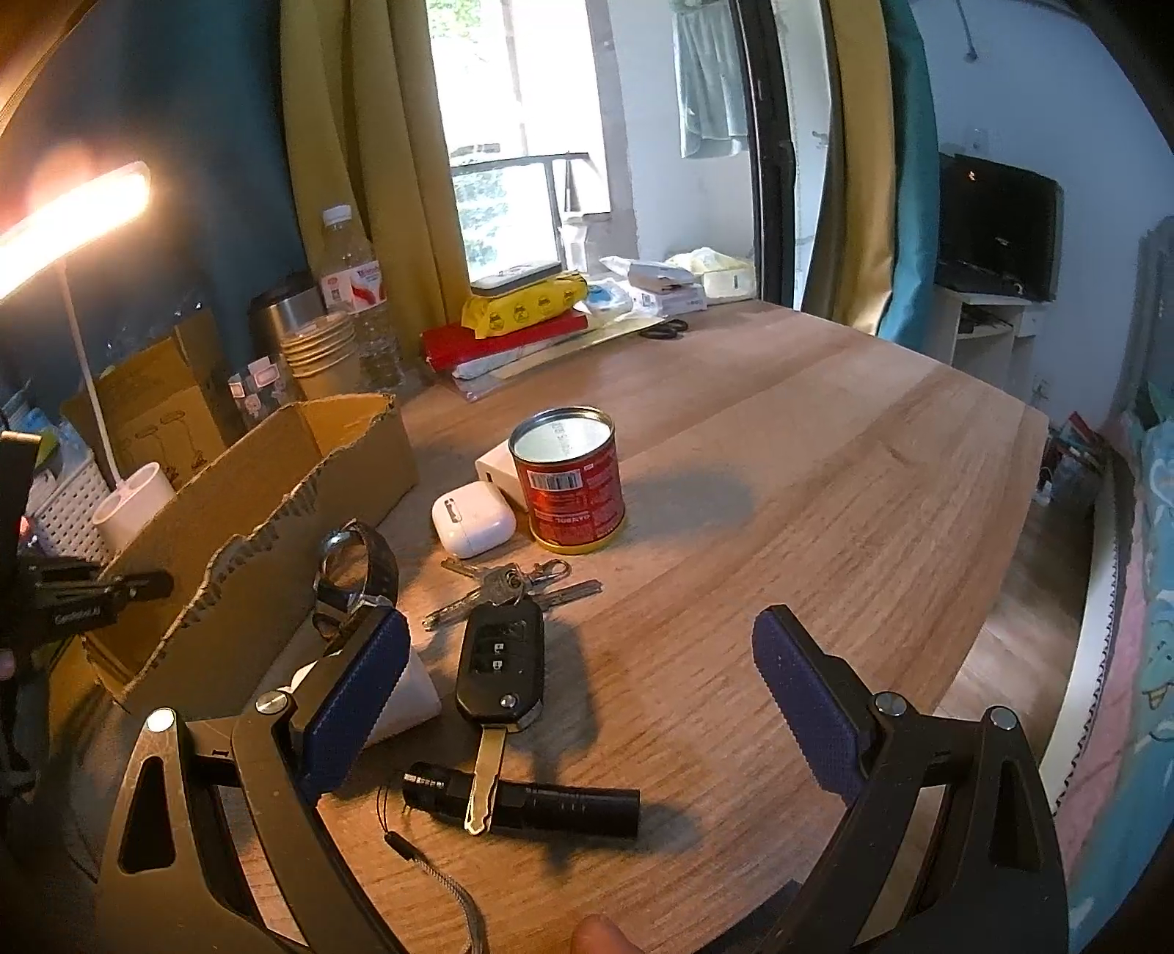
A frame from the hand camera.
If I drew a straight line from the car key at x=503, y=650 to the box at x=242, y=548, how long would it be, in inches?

5.4 inches

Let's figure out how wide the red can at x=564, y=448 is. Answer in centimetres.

4.9 centimetres

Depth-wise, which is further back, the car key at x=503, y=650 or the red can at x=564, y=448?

The red can

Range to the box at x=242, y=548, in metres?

0.173 metres

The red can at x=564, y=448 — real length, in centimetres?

7.9 centimetres

